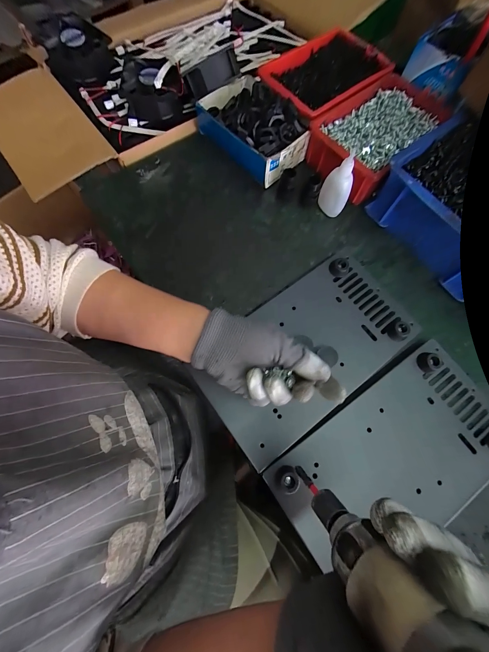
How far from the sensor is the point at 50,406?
0.18 meters

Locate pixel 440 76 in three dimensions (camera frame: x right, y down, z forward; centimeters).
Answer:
(28.9, -36.8, 38.5)

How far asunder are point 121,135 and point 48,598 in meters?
0.56

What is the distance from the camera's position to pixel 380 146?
404 mm

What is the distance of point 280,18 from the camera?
55.4cm

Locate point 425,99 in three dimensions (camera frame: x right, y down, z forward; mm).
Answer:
(283, -354, 407)

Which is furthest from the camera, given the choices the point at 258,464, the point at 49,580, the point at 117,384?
the point at 258,464

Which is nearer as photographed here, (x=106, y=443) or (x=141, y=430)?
(x=106, y=443)

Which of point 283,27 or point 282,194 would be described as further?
point 283,27

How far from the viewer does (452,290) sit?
36.1cm

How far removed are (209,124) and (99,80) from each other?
233mm

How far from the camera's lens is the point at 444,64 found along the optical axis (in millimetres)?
375

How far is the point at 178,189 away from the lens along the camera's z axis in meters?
0.41

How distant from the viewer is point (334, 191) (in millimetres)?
367

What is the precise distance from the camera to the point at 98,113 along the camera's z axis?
1.433 feet

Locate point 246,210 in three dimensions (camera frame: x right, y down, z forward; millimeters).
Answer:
(3, -179, 404)

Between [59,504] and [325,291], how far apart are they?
0.33 meters

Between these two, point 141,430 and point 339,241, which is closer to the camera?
point 141,430

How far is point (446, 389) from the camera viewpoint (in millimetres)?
311

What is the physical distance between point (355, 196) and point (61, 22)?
56.7cm

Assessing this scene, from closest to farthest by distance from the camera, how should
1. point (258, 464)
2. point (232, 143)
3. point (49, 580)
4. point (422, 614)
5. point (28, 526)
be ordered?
point (422, 614) < point (28, 526) < point (49, 580) < point (258, 464) < point (232, 143)

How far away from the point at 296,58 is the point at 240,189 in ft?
0.82

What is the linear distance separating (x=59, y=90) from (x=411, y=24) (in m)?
0.77
